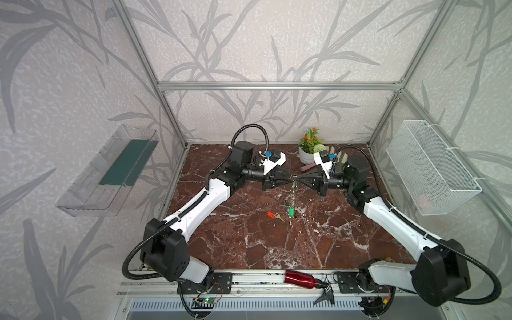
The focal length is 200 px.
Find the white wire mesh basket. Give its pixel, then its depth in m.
(436, 182), 0.647 m
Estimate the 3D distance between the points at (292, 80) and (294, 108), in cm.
16.2
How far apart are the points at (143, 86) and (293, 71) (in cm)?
69.8
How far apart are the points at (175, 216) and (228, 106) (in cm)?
76.0
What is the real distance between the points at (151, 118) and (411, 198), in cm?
120.9
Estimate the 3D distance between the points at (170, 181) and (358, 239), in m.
1.017
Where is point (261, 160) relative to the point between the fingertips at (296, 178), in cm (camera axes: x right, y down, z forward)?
-12.0, -6.2, -6.6
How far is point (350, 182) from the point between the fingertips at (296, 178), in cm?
17.6
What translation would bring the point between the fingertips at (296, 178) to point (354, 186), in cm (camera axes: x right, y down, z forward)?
17.1, 1.8, -7.4
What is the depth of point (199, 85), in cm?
97.4
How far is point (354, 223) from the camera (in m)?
0.913
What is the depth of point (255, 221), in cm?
91.9
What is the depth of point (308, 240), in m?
0.858
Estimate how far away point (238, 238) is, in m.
0.867
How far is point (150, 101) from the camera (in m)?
0.950
